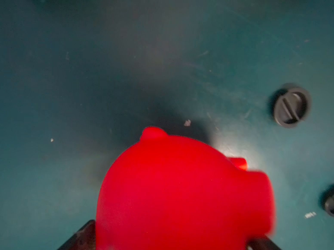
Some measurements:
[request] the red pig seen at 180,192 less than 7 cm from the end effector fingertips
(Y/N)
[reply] Y.
